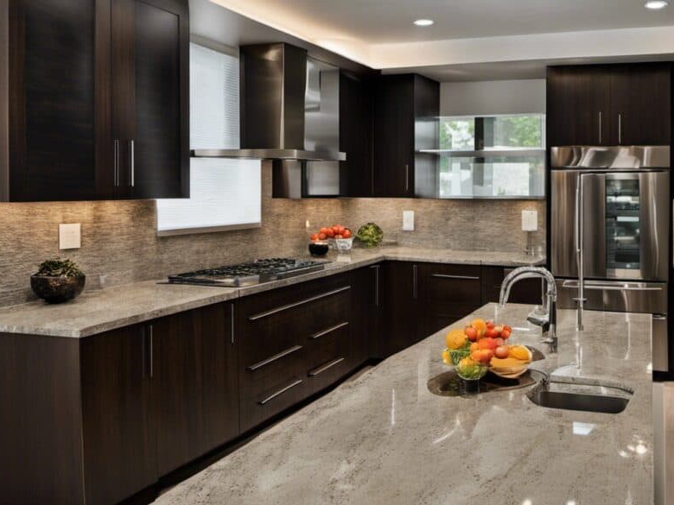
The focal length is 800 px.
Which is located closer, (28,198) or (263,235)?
(28,198)

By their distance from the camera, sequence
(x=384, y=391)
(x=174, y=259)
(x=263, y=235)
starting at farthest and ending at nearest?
(x=263, y=235), (x=174, y=259), (x=384, y=391)

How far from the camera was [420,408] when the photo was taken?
2.11 meters

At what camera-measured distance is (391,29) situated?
18.7 feet

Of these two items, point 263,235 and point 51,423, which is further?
point 263,235

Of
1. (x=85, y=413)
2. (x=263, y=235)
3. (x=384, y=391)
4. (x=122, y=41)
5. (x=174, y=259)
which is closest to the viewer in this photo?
(x=384, y=391)

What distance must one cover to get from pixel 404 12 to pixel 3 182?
297 cm

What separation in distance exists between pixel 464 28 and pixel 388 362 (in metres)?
3.64

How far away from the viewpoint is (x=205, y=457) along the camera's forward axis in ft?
13.0

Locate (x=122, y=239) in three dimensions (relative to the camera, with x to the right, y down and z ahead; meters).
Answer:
(-1.15, -0.07, 4.29)

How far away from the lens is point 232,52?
5.18 meters

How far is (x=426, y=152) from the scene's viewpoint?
21.1 ft

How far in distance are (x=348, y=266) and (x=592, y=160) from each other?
198cm

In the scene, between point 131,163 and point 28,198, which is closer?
point 28,198

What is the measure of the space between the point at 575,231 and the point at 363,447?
446 cm

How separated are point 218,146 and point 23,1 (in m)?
2.02

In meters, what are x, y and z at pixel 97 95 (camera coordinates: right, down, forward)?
(-1.05, -0.69, 3.51)

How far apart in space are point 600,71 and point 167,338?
3.96 metres

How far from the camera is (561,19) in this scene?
5308mm

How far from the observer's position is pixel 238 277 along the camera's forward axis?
14.3 ft

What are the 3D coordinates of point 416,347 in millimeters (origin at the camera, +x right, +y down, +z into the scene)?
(290, 345, 2893)

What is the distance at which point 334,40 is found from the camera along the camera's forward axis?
5.98m

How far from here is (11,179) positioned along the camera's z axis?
121 inches
